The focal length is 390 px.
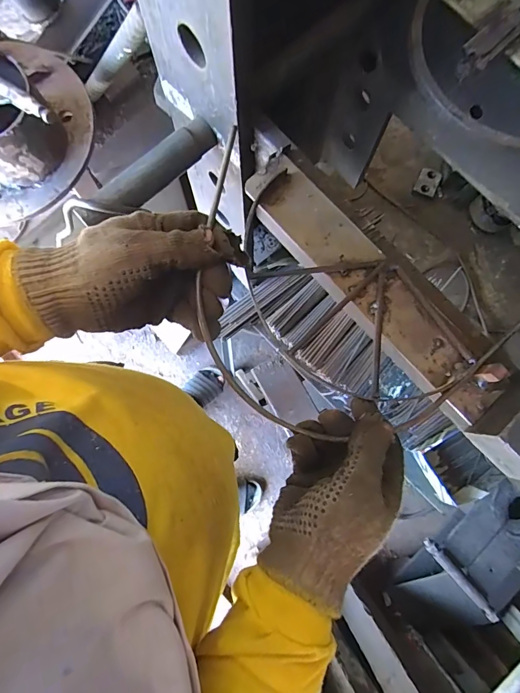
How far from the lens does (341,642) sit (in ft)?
3.019

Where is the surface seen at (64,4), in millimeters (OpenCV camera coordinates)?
(-262, -458, 524)

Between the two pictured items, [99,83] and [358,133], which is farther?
[358,133]

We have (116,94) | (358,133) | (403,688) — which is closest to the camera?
(116,94)

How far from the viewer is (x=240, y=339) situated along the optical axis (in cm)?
129.2

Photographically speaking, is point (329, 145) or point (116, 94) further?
point (329, 145)

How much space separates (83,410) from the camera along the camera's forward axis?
9.86 inches

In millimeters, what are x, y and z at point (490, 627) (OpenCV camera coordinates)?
(564, 686, 955)

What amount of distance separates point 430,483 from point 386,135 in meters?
1.190

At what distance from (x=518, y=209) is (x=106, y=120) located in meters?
0.588

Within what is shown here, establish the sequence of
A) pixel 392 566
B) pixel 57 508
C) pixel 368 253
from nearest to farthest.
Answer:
pixel 57 508
pixel 368 253
pixel 392 566

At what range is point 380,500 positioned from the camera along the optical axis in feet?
0.876

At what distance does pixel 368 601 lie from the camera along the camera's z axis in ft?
3.862

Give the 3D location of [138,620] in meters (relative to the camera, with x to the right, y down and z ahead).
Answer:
(-0.062, 0.140, 0.200)

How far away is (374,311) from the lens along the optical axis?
1.065 feet

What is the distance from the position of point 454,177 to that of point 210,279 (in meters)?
1.333

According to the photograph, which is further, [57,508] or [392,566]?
[392,566]

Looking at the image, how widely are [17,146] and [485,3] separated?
48.8cm

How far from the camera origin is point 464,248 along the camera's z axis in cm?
132.1

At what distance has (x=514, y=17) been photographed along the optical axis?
1.194ft

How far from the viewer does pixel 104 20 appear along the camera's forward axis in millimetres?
547

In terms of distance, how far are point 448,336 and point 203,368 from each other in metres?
1.019

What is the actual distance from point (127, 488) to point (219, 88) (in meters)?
0.317
